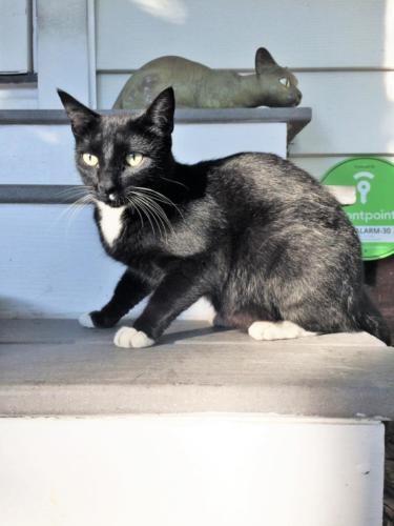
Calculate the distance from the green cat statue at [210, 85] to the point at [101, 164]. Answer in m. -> approx. 0.469 meters
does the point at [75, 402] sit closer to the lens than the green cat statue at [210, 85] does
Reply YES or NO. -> YES
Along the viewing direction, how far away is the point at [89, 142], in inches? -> approx. 42.0 inches
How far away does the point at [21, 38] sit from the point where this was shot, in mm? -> approx. 1609 millimeters
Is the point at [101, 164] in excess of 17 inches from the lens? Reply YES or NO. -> YES
